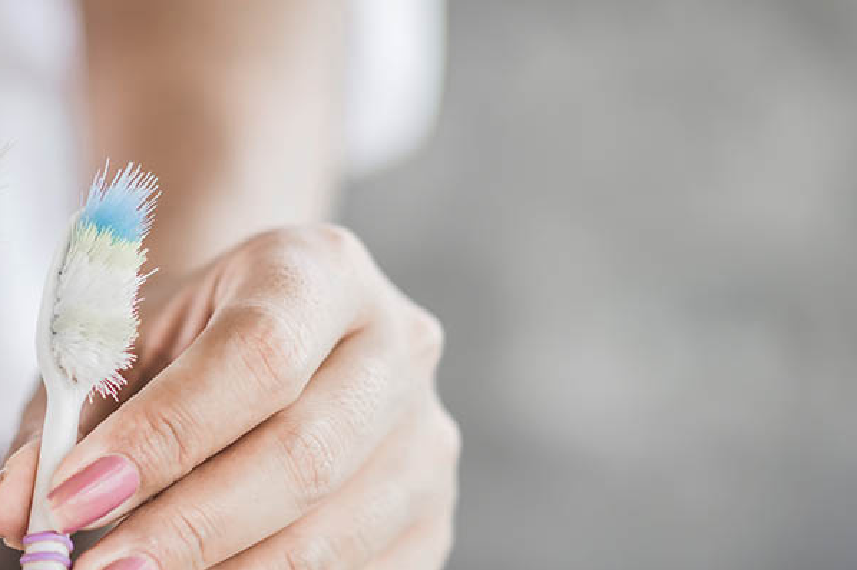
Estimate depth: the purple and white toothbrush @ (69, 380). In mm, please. I'd say 287 millimeters.
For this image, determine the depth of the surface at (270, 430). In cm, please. Around 31.4 centimeters.
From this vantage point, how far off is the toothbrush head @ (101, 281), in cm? It's roughly 28.6 centimeters from the lens.
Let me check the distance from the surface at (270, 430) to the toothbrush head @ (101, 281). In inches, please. About 1.8 inches.
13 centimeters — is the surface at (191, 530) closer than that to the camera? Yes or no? No
